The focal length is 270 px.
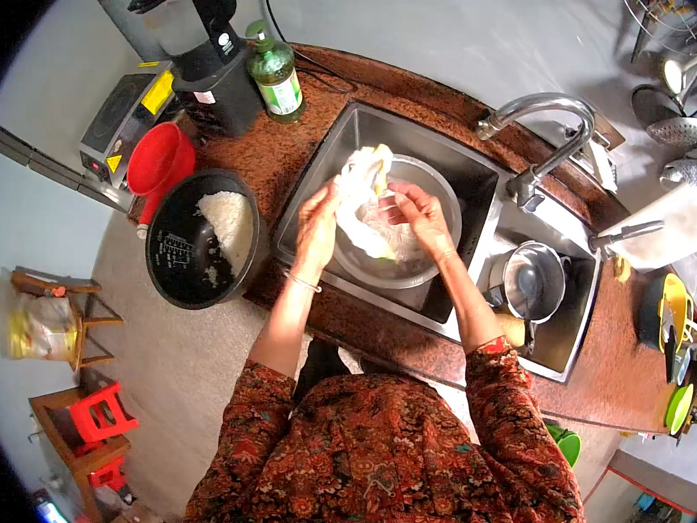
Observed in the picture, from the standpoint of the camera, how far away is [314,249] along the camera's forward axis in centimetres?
34.8

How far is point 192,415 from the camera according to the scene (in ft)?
4.042

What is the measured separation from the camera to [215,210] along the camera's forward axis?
47.4 cm

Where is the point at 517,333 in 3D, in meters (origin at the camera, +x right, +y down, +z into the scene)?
(0.425, 0.183, 0.568)

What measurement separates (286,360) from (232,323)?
3.764 feet

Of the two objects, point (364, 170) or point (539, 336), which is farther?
point (539, 336)

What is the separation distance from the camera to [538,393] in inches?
18.34

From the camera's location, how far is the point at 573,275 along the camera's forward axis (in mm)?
591

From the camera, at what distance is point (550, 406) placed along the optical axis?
454 millimetres

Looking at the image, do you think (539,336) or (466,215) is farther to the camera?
(539,336)

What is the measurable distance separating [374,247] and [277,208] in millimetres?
227

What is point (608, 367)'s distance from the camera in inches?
17.48

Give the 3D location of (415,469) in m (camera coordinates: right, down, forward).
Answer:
(0.055, 0.185, 0.180)

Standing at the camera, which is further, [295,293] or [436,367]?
[436,367]

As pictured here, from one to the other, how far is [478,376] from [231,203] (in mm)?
513

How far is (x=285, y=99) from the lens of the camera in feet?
1.577

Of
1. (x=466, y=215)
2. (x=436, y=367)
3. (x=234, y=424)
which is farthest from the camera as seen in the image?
(x=466, y=215)

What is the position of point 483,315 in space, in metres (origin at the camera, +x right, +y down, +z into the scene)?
(0.192, 0.077, 0.345)

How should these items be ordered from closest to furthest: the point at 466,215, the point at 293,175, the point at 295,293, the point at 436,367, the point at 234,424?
the point at 234,424 < the point at 295,293 < the point at 436,367 < the point at 293,175 < the point at 466,215

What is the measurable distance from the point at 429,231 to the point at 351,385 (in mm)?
287

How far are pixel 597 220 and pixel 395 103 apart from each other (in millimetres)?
639

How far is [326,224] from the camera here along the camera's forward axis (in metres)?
0.347

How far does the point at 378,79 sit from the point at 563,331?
920mm
